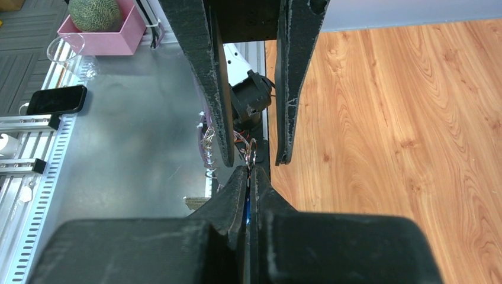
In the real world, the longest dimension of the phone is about 0.15 meters.
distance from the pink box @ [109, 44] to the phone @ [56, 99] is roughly 0.19 meters
